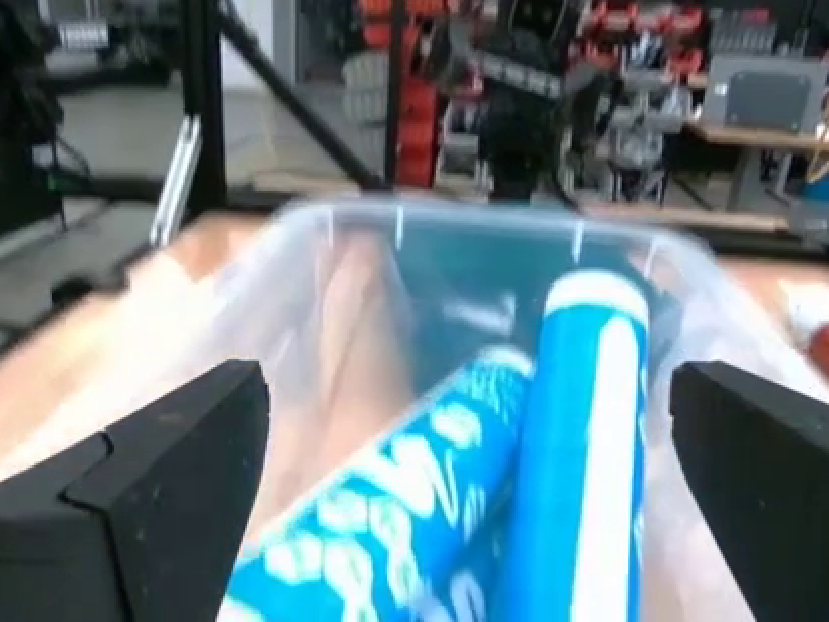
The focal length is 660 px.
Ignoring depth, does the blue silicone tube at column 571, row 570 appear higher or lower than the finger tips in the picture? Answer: Lower.
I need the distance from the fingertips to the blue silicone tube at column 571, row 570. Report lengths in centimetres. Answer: 10.5 centimetres.
